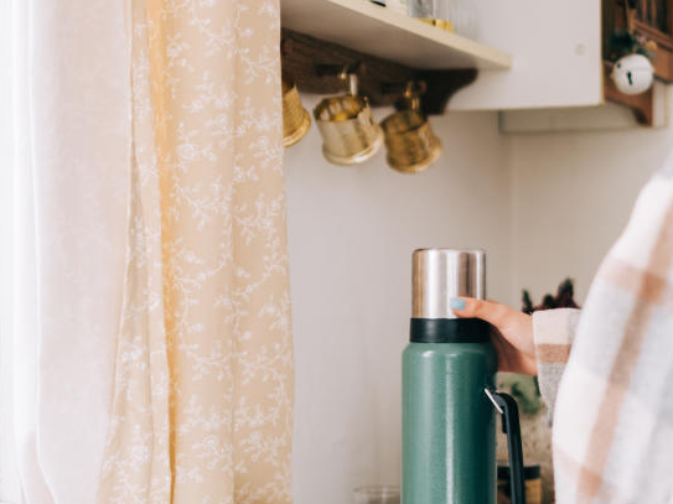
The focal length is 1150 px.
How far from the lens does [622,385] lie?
80 cm

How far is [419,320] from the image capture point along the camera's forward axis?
3.80 feet

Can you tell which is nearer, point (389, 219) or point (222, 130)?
point (222, 130)

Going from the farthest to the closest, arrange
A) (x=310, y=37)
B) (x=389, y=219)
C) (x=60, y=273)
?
(x=389, y=219) → (x=310, y=37) → (x=60, y=273)

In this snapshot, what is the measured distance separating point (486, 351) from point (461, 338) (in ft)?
0.10

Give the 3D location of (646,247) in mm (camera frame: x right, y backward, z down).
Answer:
(214, -782, -4)

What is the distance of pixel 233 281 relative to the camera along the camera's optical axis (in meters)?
1.19

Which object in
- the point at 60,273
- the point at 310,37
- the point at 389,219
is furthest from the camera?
the point at 389,219

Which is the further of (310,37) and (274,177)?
(310,37)

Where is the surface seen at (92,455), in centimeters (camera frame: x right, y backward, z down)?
(-23, -108, 19)

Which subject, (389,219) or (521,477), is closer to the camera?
(521,477)

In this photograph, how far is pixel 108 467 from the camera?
1095 millimetres

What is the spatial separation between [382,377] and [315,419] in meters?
0.20

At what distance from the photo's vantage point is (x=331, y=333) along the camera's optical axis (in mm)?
1639

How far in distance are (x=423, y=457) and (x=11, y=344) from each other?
433 mm

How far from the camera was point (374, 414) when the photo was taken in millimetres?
1738

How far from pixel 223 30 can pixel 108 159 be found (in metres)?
0.17

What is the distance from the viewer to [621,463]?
80 cm

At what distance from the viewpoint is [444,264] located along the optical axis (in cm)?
113

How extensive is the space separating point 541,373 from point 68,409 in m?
0.44

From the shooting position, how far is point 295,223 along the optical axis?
1555mm

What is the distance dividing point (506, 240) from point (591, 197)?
0.61 ft

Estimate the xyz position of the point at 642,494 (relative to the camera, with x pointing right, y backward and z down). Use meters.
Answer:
(0.21, -0.78, 0.17)
